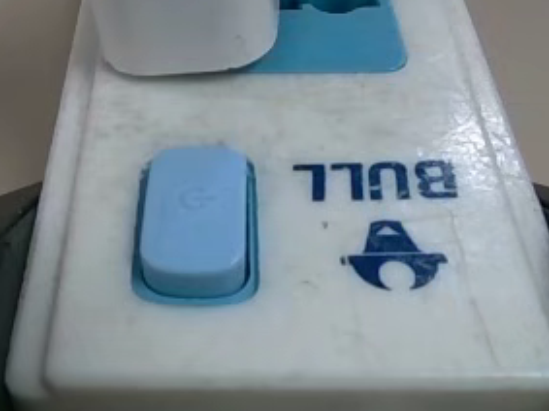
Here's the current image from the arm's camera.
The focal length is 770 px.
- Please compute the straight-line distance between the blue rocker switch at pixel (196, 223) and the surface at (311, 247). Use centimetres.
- About 1.3 centimetres
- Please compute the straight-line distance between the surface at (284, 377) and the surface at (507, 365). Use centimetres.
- About 2.1 centimetres
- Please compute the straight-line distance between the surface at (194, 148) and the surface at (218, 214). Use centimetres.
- About 1.0 centimetres
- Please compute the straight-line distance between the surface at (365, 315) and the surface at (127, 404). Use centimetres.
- About 2.5 centimetres
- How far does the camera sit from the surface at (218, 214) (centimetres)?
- About 8.2 centimetres
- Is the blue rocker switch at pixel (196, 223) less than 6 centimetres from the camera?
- No
